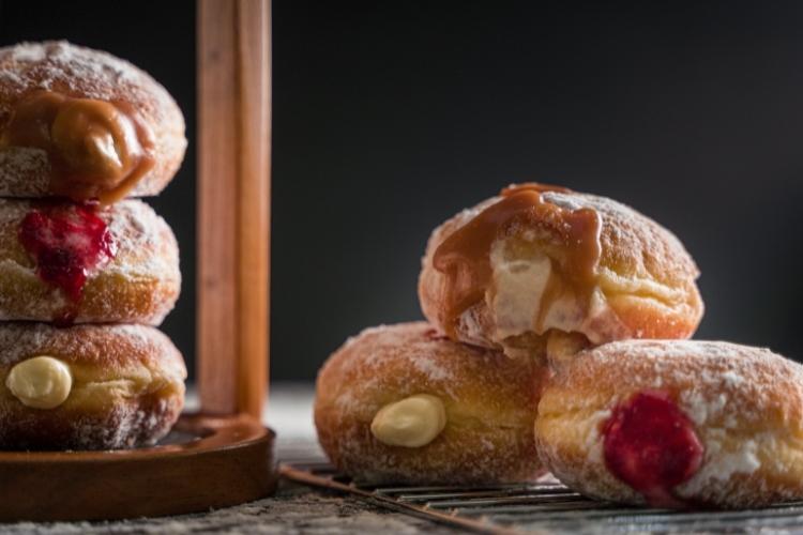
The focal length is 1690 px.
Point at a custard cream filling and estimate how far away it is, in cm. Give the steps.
Pixel: (410, 422)
Edge pixels: (370, 431), (445, 412)
Size in pixels = √((445 − 370)² + (431 − 412)²) = 77 px
Real size ≈ 2.5 cm
Depth = focal length × real size / size in pixels = 1690 × 2.5 / 77 = 54.9 cm
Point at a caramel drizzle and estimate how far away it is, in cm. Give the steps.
Pixel: (499, 224)
Edge pixels: (439, 271), (600, 226)
Size in pixels = √((600 − 439)² + (271 − 226)²) = 167 px
Real size ≈ 5.4 cm
Depth = focal length × real size / size in pixels = 1690 × 5.4 / 167 = 54.6 cm
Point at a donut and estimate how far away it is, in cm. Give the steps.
Pixel: (556, 273)
Edge pixels: (423, 269), (695, 279)
Size in pixels = √((695 − 423)² + (279 − 269)²) = 272 px
Real size ≈ 8.7 cm
Depth = focal length × real size / size in pixels = 1690 × 8.7 / 272 = 54.1 cm
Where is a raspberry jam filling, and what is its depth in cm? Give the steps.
Pixel: (652, 446)
Edge pixels: (633, 396), (673, 506)
Size in pixels = √((673 − 633)² + (506 − 396)²) = 117 px
Real size ≈ 3.4 cm
Depth = focal length × real size / size in pixels = 1690 × 3.4 / 117 = 49.1 cm
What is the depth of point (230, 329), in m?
0.677
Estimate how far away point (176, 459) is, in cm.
52.7
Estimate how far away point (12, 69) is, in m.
0.548
